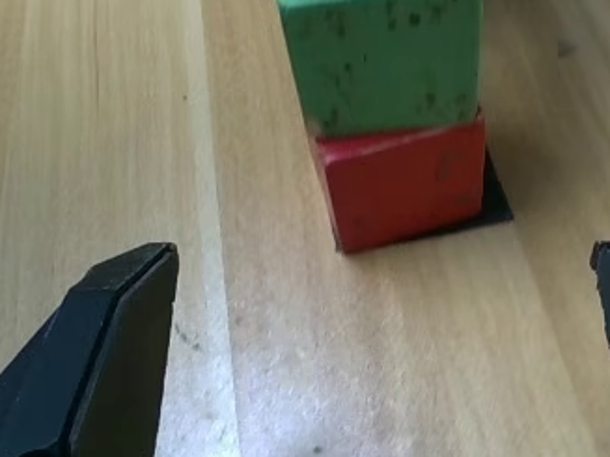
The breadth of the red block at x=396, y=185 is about 4 cm.
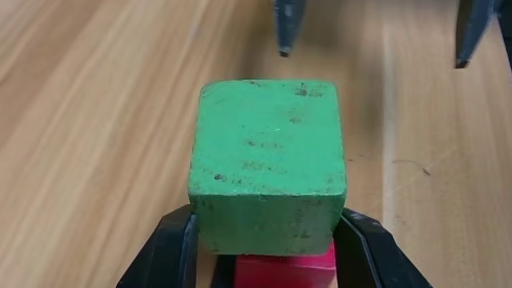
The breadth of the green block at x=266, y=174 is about 4 cm.
